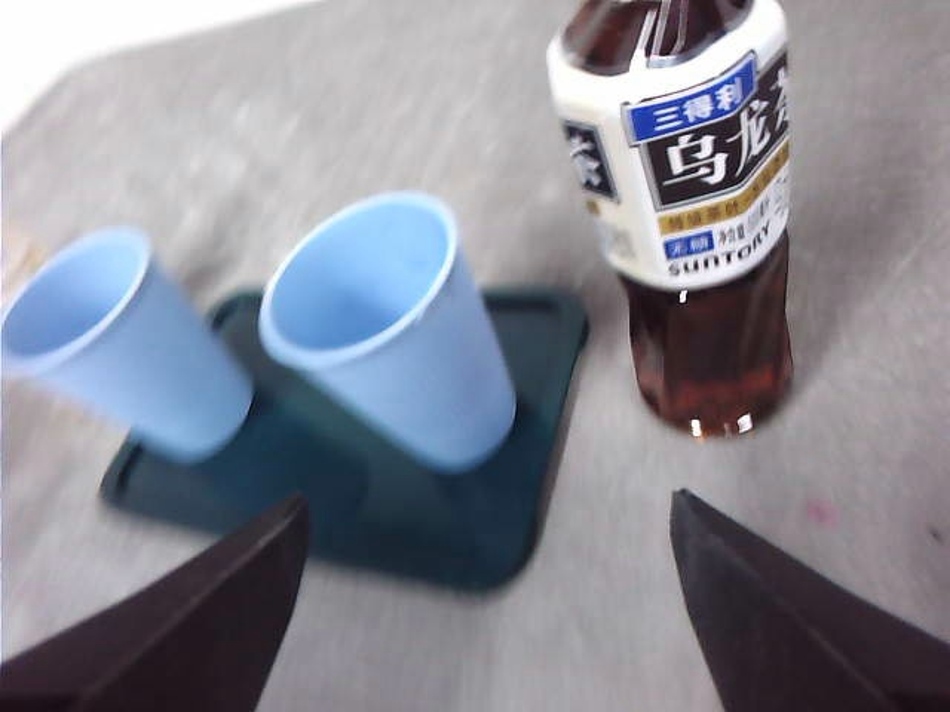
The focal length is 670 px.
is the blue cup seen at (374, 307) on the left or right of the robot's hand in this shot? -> Left
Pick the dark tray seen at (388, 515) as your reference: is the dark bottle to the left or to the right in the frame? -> Right
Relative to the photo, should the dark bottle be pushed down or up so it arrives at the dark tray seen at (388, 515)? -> Down
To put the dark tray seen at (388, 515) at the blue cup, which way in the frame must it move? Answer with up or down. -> Up
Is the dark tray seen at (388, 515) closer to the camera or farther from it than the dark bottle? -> Farther
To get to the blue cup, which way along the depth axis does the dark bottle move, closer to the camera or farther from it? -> Farther
